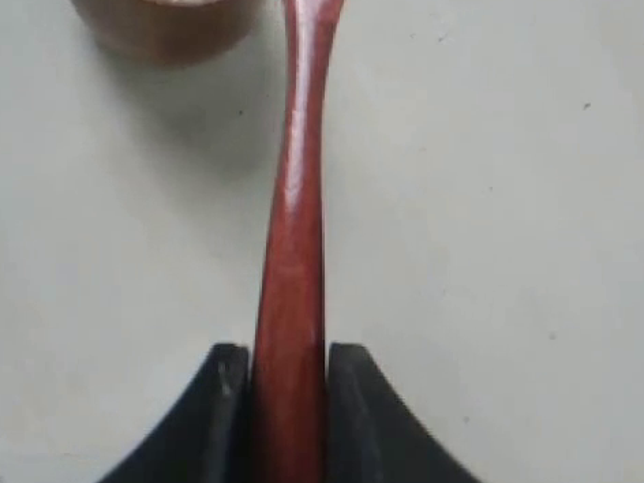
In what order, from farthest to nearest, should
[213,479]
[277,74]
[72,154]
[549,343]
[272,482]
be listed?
[549,343] > [277,74] > [72,154] > [272,482] > [213,479]

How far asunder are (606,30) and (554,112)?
48mm

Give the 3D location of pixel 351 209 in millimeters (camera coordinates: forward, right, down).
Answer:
(289, 13, -14)

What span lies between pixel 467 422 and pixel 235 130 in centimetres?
16.2

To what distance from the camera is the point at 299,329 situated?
0.108m

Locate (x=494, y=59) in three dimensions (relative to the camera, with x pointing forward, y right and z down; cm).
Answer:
(30.6, 7.8, -8.3)

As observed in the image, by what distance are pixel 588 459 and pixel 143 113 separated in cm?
25.0

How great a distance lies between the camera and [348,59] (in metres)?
0.289

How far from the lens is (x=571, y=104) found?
316mm

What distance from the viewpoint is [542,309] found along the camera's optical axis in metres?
0.312

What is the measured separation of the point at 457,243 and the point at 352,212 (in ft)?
0.165

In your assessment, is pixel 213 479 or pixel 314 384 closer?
pixel 213 479

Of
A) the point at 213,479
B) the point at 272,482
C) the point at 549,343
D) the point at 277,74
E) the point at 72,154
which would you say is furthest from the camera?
the point at 549,343

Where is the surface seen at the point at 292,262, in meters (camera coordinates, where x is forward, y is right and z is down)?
(0.112, -0.005, 0.004)

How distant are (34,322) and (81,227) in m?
0.040

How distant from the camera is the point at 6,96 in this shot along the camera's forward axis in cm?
25.4

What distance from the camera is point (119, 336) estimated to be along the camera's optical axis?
0.264 metres

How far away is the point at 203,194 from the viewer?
0.273 metres

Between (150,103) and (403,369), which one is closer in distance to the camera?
(150,103)

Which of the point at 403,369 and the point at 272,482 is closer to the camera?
the point at 272,482

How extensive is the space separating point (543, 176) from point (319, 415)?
237mm

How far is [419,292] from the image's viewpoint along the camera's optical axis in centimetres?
29.7

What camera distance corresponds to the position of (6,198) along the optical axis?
0.254 meters
